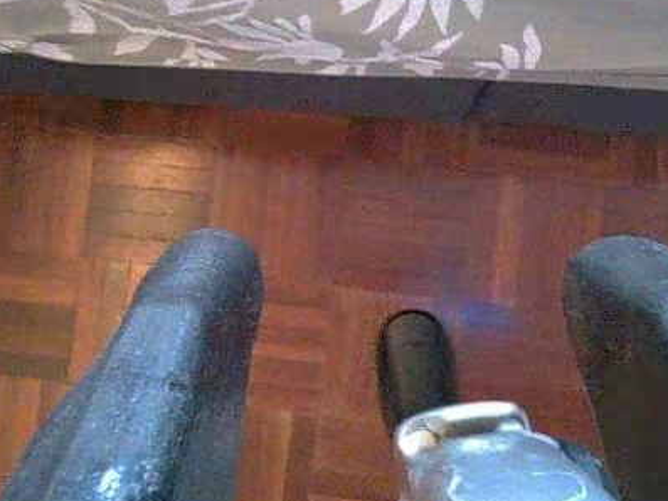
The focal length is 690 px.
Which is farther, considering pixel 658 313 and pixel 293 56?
pixel 293 56

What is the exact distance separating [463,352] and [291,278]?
0.19m

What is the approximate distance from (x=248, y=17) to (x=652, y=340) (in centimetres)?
35.2

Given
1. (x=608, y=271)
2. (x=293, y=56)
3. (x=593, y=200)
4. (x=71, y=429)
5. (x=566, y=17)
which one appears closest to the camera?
(x=71, y=429)

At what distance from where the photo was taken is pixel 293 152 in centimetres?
69.6

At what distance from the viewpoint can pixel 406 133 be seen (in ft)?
2.25

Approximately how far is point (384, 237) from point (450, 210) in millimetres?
72

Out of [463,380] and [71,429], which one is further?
[463,380]

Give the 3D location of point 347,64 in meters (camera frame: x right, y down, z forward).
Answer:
(0.008, -0.119, 0.433)

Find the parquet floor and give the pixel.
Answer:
(27, 300)

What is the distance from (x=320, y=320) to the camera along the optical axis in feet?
2.27

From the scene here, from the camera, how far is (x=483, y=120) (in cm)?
66.3

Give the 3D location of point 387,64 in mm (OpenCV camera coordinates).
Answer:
(34, -118, 427)

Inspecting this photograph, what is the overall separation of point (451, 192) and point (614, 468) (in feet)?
1.98

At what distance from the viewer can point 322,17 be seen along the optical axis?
38.0 cm

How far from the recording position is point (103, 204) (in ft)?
2.33

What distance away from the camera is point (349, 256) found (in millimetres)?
691

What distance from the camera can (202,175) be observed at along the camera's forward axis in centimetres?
70.3
